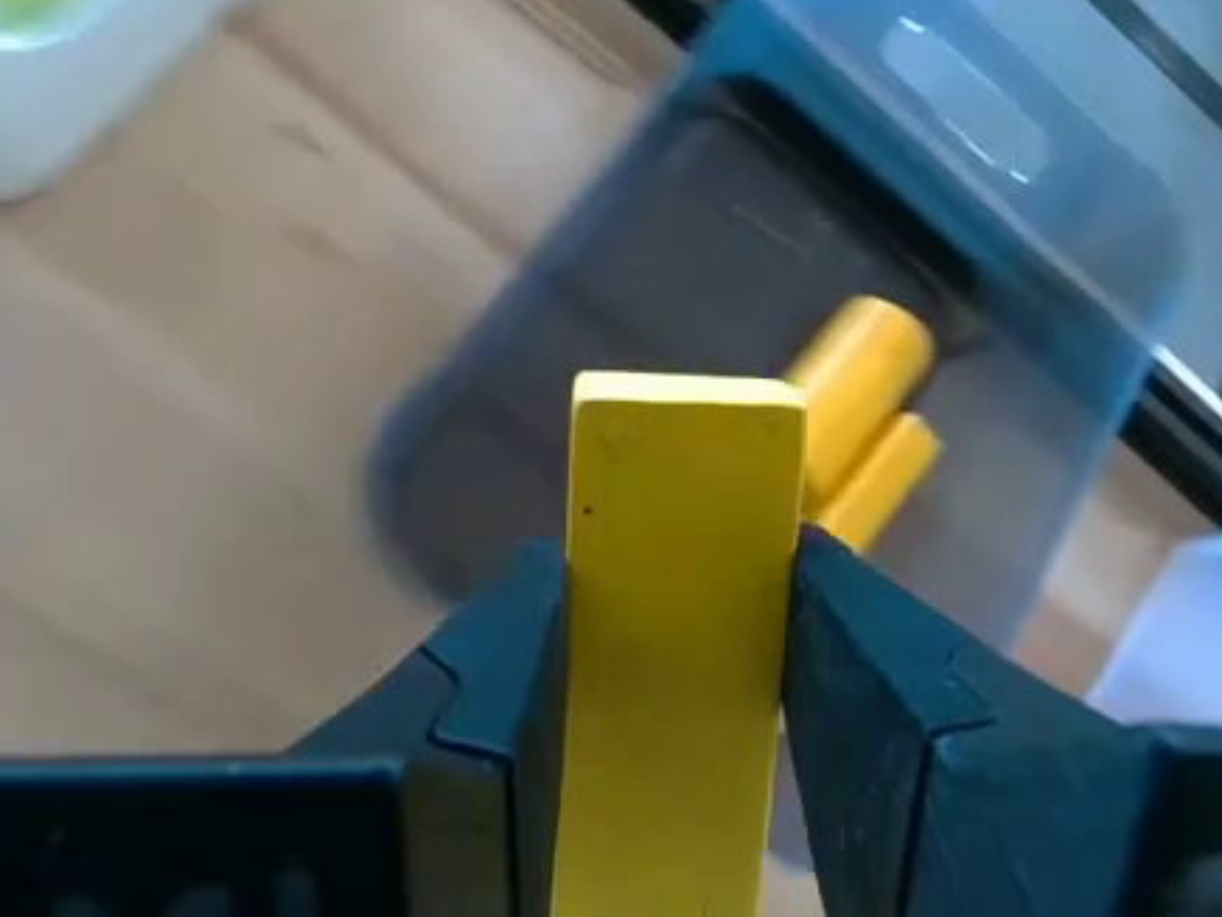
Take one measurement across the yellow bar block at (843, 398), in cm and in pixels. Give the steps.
Real size ≈ 3.1 cm
Opposite edges: (797, 364), (883, 427)
Size in pixels = √((883 - 797)² + (427 - 364)²) = 107 px
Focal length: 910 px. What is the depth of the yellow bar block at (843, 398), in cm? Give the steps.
Depth = focal length · real size / size in pixels = 910 · 3.1 / 107 = 26.4 cm
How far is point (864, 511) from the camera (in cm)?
25.3
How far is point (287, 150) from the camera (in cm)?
25.6
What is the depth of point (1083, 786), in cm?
4.5
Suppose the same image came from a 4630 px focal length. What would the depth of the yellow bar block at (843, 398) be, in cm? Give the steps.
Depth = focal length · real size / size in pixels = 4630 · 3.1 / 107 = 134.1 cm
